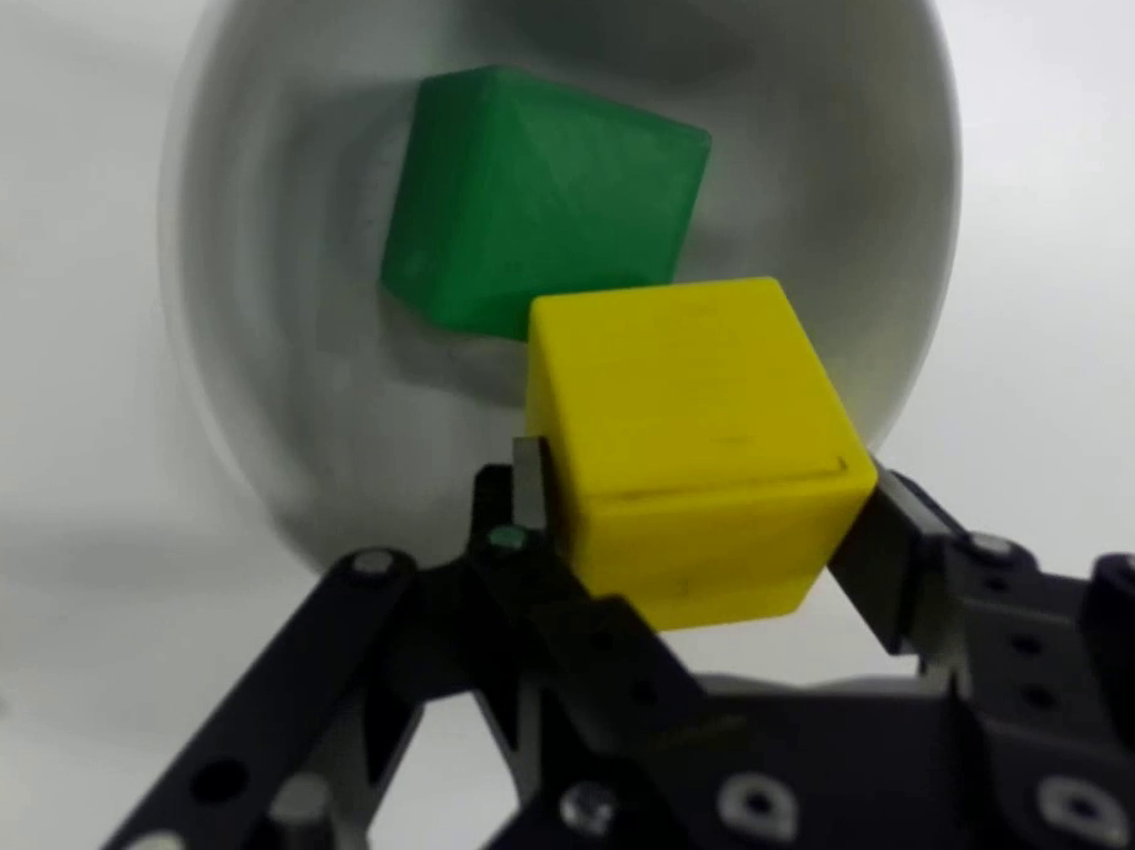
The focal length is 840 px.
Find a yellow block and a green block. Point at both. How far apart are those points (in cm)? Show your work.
Yellow block: at (691, 384), depth ≈ 15.2 cm
Green block: at (555, 204), depth ≈ 16.4 cm
Offset across the image ≈ 4.3 cm
Depth offset = 16.4 − 15.2 = 1.2 cm
Straight-line distance = √(offset across the image² + depth offset²) = √(4.3² + 1.2²) = 4.5 cm
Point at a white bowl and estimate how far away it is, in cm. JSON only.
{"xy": [272, 396], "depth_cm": 17.4}
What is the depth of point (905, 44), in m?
0.160
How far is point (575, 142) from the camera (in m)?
0.161
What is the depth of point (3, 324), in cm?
18.8
